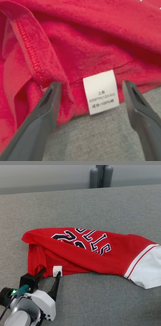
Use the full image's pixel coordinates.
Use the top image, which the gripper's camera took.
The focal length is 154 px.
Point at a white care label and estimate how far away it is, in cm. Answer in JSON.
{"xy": [100, 91], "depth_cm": 11.8}
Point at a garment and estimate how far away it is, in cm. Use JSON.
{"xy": [96, 27], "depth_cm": 11.2}
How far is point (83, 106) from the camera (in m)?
0.123
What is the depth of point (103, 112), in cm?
13.7
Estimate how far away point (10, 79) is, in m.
0.112
